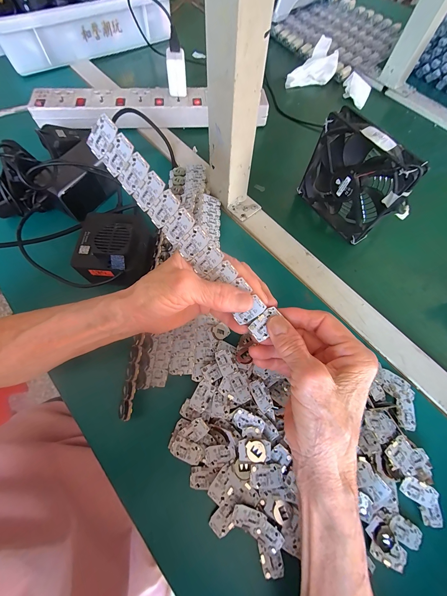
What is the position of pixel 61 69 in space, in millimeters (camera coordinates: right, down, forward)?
(-335, -471, 489)

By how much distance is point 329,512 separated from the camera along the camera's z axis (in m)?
0.148

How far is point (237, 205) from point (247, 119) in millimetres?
111

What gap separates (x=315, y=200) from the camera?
1.170 feet

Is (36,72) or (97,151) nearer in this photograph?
(97,151)

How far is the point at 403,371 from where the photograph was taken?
27.2 centimetres

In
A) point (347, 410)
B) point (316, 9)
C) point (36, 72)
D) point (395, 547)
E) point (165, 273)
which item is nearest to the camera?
point (347, 410)

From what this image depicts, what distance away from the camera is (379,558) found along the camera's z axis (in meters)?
0.205

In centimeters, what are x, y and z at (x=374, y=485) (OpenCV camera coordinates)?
(13.3, 16.6, 20.9)

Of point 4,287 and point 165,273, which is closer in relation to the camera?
point 165,273

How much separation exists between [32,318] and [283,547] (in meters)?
0.304

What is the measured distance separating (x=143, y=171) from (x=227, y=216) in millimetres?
174

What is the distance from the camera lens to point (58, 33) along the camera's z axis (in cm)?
44.7

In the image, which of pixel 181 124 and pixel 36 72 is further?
pixel 36 72

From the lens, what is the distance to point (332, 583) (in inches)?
5.75

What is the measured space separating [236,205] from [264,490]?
0.336 metres

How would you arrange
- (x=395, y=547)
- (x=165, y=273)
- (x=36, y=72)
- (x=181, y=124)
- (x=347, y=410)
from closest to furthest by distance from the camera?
(x=347, y=410) → (x=165, y=273) → (x=395, y=547) → (x=181, y=124) → (x=36, y=72)

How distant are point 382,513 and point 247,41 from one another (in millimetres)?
419

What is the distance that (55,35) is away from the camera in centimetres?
44.8

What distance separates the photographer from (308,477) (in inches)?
6.25

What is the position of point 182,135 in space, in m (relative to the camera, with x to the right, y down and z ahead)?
(-0.075, -0.296, 0.432)

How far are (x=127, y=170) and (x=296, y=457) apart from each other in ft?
0.828

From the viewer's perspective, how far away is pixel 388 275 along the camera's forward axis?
0.332m
